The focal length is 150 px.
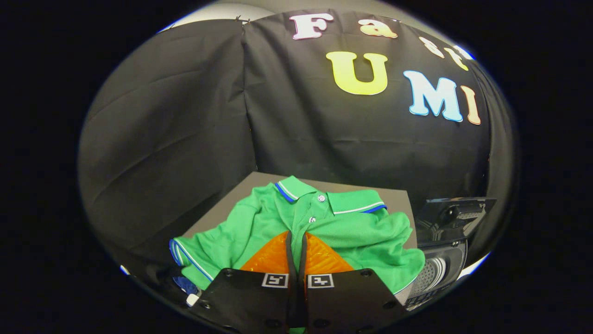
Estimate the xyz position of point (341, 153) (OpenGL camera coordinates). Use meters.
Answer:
(0.222, 0.123, -0.788)

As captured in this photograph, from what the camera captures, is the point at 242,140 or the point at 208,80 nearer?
the point at 208,80

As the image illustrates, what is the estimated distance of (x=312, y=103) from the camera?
0.690 metres

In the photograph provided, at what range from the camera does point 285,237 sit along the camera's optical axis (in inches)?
5.03

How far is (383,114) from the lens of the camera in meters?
0.624

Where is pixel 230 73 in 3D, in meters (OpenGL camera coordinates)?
(-0.354, 0.581, -0.540)

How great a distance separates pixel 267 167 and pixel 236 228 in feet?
2.356

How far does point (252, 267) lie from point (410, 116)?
34.37 inches

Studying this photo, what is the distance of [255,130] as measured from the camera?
75.9 cm

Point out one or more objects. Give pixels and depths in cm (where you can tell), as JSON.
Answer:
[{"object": "washing machine", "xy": [440, 267]}, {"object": "grey table", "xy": [217, 211], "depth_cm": 27.6}, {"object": "black cloth wall", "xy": [185, 116], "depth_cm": 46.0}, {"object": "green polo shirt", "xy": [362, 231]}]

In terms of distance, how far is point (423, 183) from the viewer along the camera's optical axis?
684mm

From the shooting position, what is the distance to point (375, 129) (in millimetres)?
672

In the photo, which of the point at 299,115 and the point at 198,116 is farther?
the point at 299,115

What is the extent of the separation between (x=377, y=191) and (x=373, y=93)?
614 mm

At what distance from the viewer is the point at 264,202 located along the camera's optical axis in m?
0.249

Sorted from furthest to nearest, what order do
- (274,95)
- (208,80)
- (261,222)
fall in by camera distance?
(274,95), (208,80), (261,222)

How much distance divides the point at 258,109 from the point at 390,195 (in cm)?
73.2

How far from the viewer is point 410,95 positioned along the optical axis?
51.4 cm
